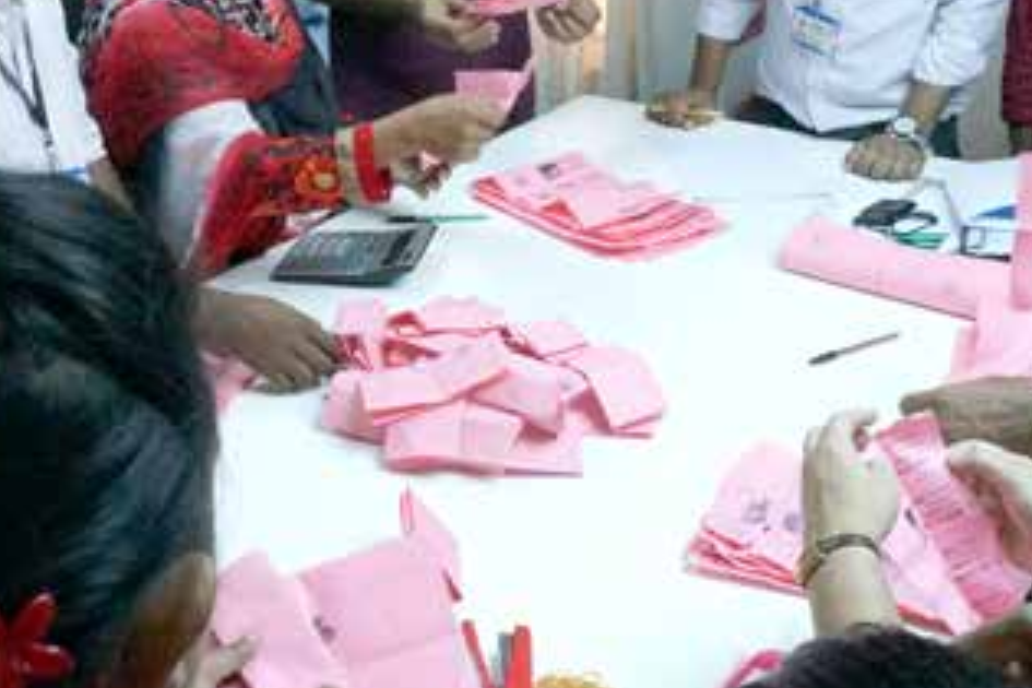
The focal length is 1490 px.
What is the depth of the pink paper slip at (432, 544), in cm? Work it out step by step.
Endpoints: (399, 502), (463, 587)
Physical size: about 10.9 cm
Apparent size = sqrt((463 - 399)^2 + (587 - 502)^2) = 106 px
Depth = focal length * physical size / apparent size = 1490 * 10.9 / 106 = 153.2 cm
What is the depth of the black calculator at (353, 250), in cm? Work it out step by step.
Endpoints: (275, 263), (427, 250)
Physical size: about 22.7 cm
Apparent size = sqrt((427 - 275)^2 + (263 - 250)^2) = 153 px
Depth = focal length * physical size / apparent size = 1490 * 22.7 / 153 = 221.1 cm
